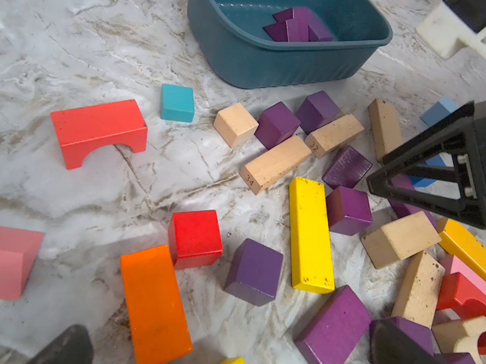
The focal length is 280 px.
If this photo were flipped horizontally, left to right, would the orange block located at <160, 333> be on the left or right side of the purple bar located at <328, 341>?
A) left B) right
B) right
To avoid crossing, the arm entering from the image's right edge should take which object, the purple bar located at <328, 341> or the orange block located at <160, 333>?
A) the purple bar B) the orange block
A) the purple bar
